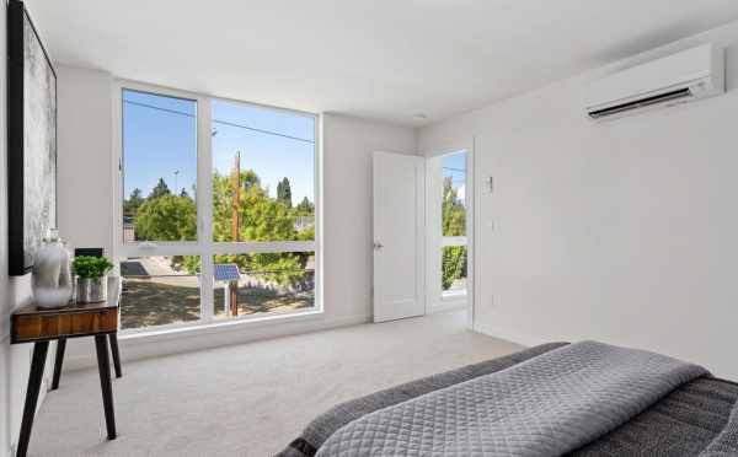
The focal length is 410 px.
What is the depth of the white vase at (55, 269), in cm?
200.2
